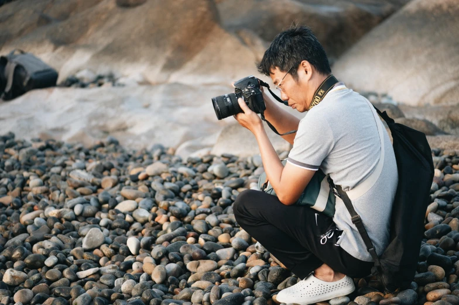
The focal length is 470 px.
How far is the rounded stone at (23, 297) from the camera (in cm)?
251.2
